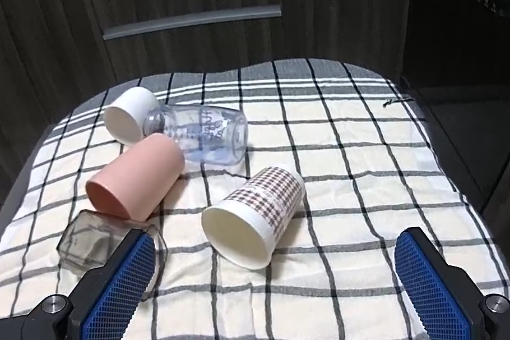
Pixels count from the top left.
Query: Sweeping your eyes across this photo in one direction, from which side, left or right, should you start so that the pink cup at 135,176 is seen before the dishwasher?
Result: left
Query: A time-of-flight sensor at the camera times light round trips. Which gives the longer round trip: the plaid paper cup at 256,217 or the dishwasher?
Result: the dishwasher
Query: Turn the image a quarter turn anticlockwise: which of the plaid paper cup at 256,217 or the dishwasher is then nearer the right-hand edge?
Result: the plaid paper cup
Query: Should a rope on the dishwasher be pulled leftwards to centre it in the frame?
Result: yes
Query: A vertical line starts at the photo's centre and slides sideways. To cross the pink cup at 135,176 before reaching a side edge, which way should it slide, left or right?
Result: left
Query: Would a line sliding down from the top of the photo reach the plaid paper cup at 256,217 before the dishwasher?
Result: no
